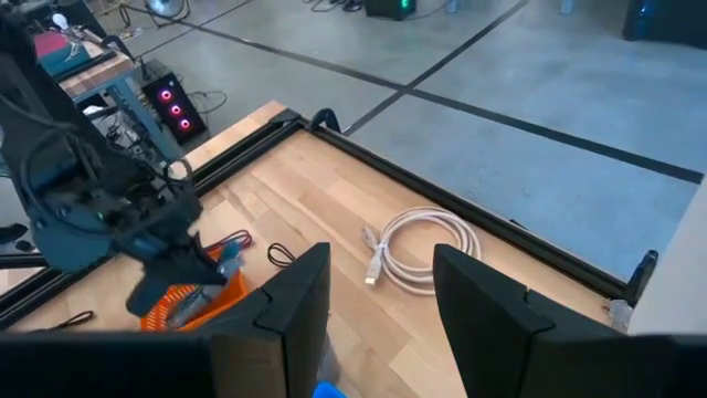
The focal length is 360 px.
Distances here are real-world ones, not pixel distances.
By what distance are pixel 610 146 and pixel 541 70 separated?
0.792 meters

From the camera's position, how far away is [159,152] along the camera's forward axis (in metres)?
2.159

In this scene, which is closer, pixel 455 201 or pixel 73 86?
pixel 455 201

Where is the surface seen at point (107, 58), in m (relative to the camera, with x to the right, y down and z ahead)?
(-1.154, -0.655, 1.682)

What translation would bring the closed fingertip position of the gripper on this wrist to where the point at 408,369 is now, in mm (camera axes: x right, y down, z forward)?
(57, 191, 324)

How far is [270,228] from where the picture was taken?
0.656 metres

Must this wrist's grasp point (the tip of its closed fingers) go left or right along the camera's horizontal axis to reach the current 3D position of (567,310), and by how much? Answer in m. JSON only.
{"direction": "right", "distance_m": 0.030}

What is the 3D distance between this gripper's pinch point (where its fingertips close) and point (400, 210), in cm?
50.7

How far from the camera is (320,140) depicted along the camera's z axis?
80.5 centimetres

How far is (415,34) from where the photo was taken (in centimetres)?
306.5

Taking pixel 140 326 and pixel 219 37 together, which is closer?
pixel 140 326

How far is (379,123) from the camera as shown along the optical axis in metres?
2.273

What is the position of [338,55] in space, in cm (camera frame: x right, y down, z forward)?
(-11.8, -123.4, 314.0)

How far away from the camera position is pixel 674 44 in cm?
210.5

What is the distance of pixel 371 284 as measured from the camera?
0.524 m

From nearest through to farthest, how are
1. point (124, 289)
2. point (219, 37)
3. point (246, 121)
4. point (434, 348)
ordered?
point (434, 348)
point (124, 289)
point (246, 121)
point (219, 37)

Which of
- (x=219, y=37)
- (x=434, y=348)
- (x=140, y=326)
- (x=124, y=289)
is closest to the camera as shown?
(x=434, y=348)

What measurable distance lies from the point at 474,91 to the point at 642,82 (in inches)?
34.55

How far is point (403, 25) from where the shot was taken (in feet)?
10.696

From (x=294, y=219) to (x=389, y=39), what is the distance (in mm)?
2877

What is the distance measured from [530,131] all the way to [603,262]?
82.8cm

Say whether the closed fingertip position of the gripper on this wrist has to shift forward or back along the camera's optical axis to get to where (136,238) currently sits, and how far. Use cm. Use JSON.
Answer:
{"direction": "forward", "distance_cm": 29.2}

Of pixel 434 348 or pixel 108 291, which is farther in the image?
pixel 108 291

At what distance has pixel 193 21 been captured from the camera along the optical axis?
5.039m

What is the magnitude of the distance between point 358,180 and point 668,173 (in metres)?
1.576

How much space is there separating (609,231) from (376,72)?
1934mm

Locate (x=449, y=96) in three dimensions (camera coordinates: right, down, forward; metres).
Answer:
(0.621, -0.641, 2.299)
